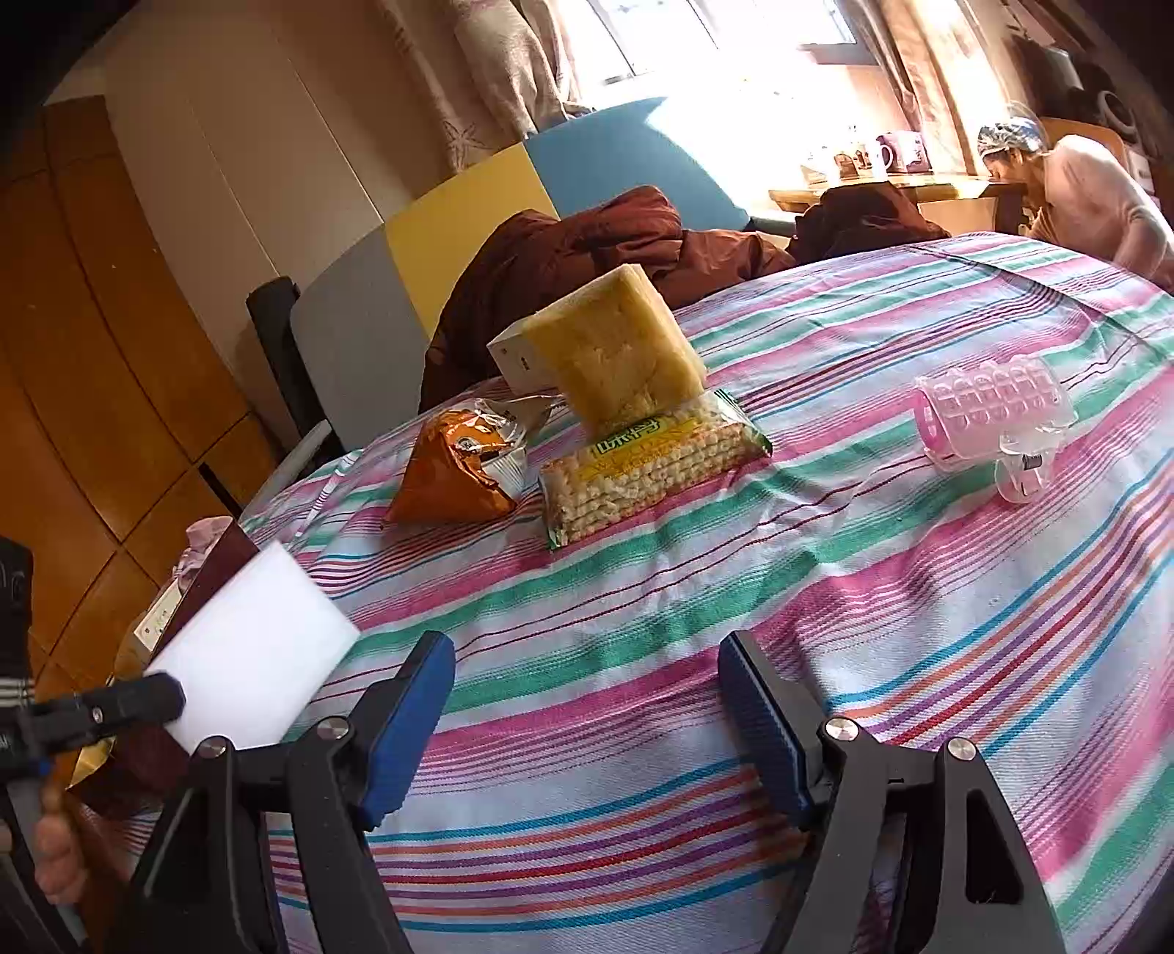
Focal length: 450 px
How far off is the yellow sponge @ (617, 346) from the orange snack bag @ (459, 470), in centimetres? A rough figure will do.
Best guess: 9 centimetres.
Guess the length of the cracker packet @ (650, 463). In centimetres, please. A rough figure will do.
10 centimetres, roughly.
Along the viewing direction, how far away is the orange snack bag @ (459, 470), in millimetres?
It's about 209 millimetres away.
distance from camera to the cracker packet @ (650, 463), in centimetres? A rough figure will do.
Around 18 centimetres.
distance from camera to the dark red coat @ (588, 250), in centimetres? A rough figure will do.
The dark red coat @ (588, 250) sits about 34 centimetres away.
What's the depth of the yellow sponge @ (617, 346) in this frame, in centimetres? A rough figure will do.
Somewhere near 20 centimetres.
